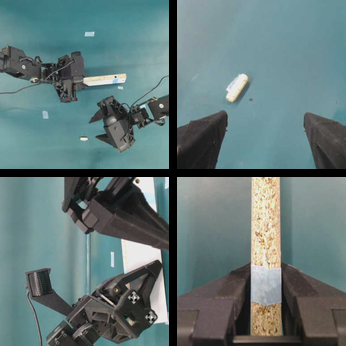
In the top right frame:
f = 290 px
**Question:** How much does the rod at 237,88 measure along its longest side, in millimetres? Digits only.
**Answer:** 27

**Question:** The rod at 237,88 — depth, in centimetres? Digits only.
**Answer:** 24.0

